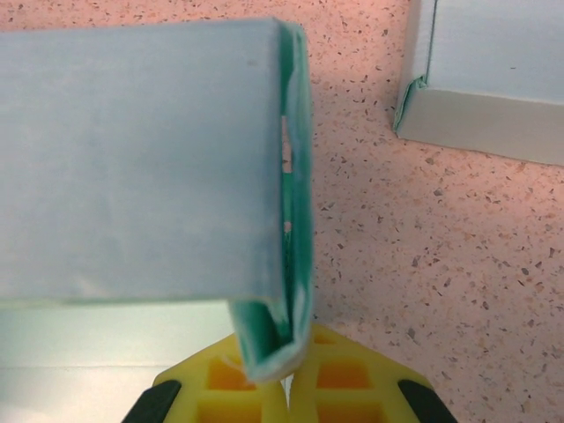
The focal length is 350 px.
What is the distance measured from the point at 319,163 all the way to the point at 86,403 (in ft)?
0.47

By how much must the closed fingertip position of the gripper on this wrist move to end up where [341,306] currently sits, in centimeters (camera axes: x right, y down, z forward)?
(2.5, 0.6, 6.2)

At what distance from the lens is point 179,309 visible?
0.14m

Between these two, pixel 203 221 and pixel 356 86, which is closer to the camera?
pixel 203 221

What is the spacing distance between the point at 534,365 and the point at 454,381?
34 millimetres

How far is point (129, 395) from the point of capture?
13.0cm

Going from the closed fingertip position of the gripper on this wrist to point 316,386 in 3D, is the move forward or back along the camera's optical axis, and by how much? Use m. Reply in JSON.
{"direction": "back", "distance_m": 0.028}

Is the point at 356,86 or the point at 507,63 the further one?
the point at 356,86

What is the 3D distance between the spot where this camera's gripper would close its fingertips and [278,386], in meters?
0.03

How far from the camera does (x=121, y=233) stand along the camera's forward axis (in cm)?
5.3

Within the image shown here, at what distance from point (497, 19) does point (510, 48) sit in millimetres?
16

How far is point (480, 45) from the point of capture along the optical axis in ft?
0.47

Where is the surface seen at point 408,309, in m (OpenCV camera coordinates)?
(0.055, 0.042, 0.152)

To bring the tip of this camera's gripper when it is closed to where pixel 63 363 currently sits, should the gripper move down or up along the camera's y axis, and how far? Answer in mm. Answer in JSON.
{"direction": "down", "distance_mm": 24}

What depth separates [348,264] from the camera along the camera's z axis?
16.1cm

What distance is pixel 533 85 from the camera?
5.30 inches

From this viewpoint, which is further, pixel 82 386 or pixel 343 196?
pixel 343 196

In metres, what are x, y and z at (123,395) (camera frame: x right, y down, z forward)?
(-0.061, 0.069, 0.131)

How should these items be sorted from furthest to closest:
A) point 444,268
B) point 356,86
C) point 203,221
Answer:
point 356,86, point 444,268, point 203,221

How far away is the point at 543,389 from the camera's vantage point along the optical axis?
0.455 feet

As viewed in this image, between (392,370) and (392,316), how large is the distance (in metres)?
0.09

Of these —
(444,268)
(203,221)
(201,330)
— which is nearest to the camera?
(203,221)

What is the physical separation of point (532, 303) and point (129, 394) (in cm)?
17.1

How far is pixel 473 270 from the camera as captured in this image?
155 millimetres

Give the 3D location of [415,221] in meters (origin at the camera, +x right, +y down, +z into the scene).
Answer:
(0.063, 0.003, 0.164)

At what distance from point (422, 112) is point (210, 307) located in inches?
4.86

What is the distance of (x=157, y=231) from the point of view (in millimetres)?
53
